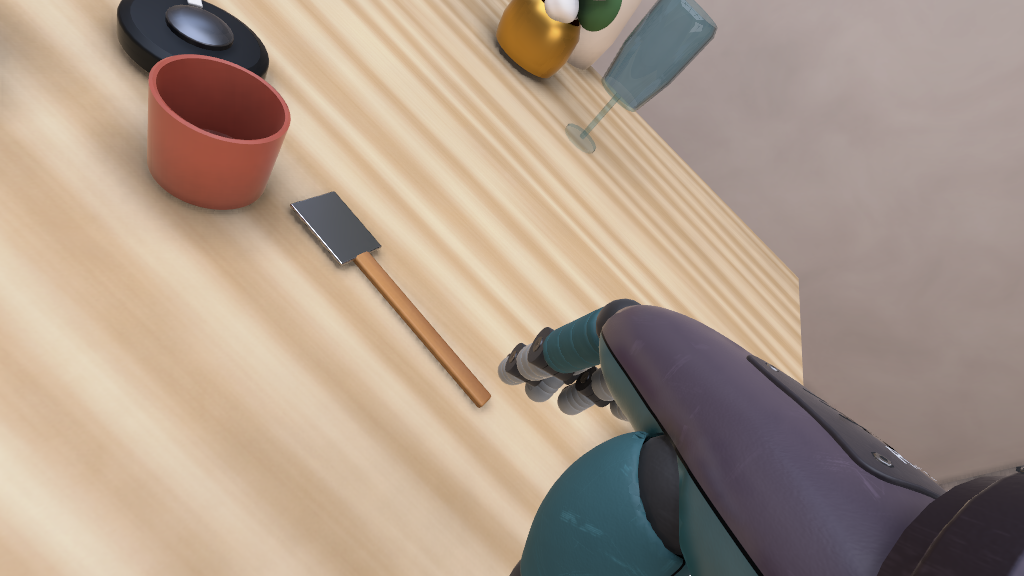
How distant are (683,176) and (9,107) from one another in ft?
2.66

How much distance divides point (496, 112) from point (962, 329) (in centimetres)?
222.8

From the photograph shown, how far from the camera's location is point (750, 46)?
172.9cm

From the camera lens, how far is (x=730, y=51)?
1763 millimetres

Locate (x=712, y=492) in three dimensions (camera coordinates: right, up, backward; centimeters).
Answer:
(3.3, -3.4, -7.8)

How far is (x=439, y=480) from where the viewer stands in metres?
0.28

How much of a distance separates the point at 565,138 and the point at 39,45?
502 mm

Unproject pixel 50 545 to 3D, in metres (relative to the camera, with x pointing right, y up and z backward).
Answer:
(-0.174, -0.097, -0.178)

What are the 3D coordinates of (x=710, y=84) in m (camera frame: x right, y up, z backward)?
(0.772, 0.792, -1.842)

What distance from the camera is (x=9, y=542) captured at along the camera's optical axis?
17.3cm

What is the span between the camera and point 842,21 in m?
1.59

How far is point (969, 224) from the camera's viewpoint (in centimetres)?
168.9

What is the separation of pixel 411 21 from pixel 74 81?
373 millimetres

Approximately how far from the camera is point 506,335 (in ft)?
1.22

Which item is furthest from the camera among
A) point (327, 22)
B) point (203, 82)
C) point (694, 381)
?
point (327, 22)

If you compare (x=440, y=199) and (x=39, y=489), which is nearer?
(x=39, y=489)

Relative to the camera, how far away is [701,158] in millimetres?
1982

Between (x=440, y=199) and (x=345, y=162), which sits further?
(x=440, y=199)

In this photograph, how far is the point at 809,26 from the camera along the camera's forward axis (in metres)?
1.63

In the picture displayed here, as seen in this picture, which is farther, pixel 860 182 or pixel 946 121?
pixel 860 182

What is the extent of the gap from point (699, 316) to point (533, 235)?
248 millimetres

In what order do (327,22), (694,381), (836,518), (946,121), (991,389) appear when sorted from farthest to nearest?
(991,389), (946,121), (327,22), (694,381), (836,518)

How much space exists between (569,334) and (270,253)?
0.22 meters
